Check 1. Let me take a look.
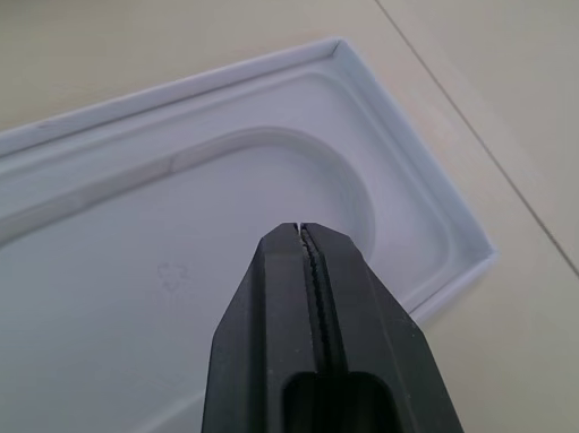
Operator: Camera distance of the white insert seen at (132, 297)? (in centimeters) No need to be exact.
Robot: 12 centimeters
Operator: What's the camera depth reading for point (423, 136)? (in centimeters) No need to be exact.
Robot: 19 centimeters
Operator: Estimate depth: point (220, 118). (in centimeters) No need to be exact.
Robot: 15 centimeters
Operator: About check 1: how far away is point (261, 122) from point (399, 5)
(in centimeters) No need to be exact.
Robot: 12 centimeters
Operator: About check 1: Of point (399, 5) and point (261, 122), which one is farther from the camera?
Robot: point (399, 5)
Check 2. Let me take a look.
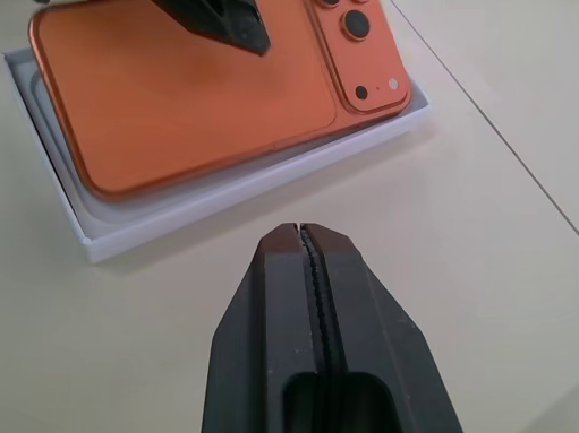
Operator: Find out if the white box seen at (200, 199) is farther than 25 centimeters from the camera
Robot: no
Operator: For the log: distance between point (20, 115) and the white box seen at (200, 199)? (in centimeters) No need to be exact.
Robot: 9 centimeters
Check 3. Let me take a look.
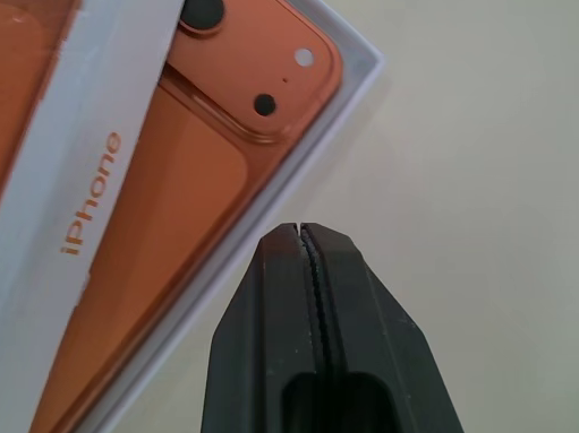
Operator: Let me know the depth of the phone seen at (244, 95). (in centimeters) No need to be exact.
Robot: 13 centimeters
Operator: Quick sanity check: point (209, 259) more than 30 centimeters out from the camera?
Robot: no
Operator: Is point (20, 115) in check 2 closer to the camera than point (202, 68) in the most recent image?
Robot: no
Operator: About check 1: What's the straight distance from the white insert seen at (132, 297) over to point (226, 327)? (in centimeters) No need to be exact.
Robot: 6 centimeters
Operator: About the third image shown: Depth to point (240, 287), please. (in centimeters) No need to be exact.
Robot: 7 centimeters
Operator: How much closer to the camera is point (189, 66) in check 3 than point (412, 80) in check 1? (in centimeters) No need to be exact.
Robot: 8 centimeters
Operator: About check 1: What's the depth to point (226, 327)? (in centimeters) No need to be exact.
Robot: 7 centimeters
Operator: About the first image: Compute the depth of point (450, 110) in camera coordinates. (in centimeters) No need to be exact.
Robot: 21 centimeters
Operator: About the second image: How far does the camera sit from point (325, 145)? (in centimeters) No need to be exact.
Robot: 21 centimeters
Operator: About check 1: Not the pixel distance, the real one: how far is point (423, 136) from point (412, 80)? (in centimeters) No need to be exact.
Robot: 3 centimeters
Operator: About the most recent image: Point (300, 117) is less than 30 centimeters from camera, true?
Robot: yes
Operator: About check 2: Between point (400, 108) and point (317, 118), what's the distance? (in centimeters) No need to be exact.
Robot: 5 centimeters
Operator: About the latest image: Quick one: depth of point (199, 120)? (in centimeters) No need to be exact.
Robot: 13 centimeters
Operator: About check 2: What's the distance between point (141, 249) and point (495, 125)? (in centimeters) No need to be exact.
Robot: 22 centimeters
